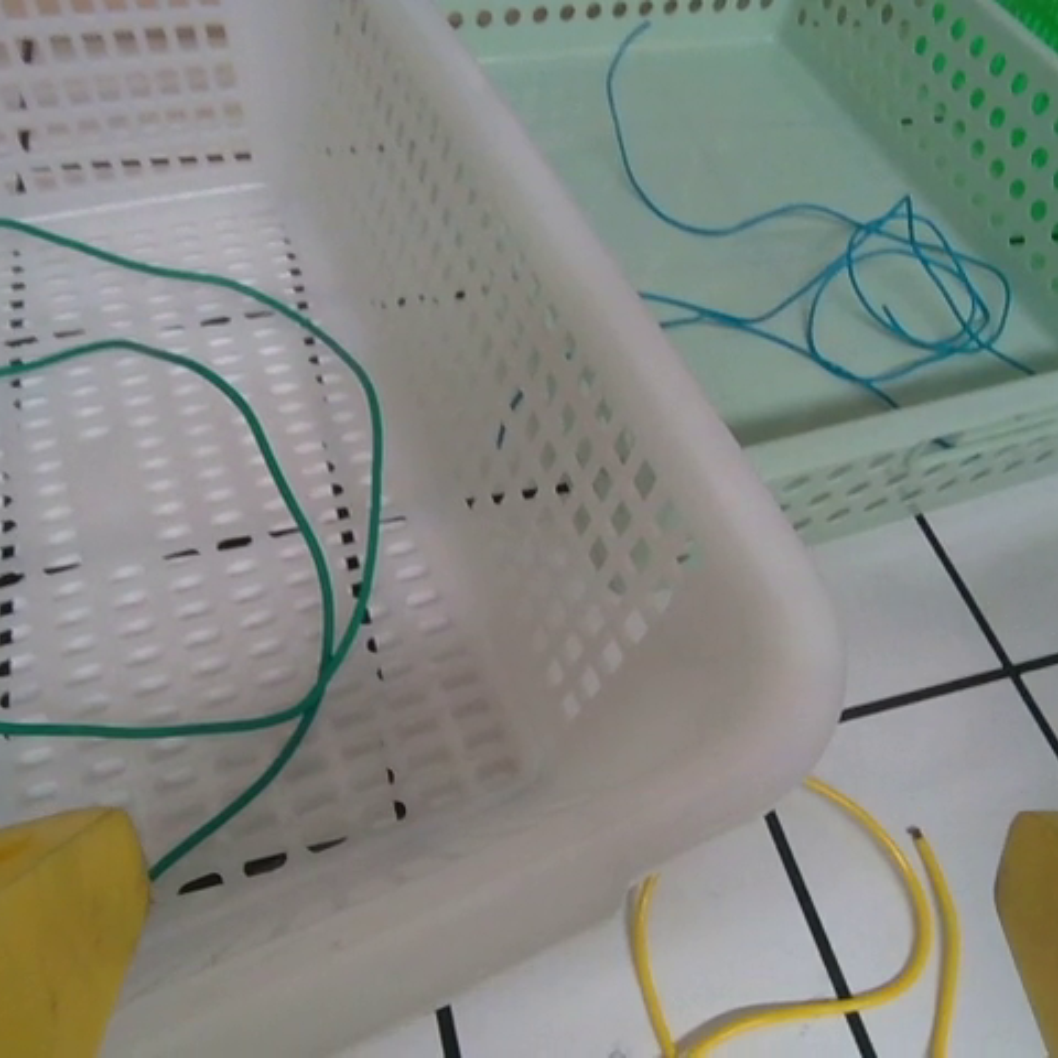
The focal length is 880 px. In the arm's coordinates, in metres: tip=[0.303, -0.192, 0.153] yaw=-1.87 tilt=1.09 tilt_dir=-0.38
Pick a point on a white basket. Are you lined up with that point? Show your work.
White basket: pixel (739, 598)
Spot straight below the gripper: (526, 930)
Offset right in the picture: about 0.039 m
Offset up in the picture: about 0.060 m
Picture right, in the arm's axes = (cos(yaw), sin(yaw)) = (cos(-1.87), sin(-1.87)) = (-0.295, -0.956)
Picture up, in the arm's axes = (-sin(yaw), cos(yaw)) = (0.956, -0.295)
Move = offset right * picture right + offset up * picture up = 0.039 * (-0.295, -0.956) + 0.060 * (0.956, -0.295) = (0.046, -0.055) m
Target = tip + move = (0.303, -0.192) + (0.046, -0.055) = (0.349, -0.247) m
Distance to move = sqrt(0.046^2 + (-0.055)^2) = 0.072 m
Lined up (within 0.02 m)? 0.072 >= 0.02, so no
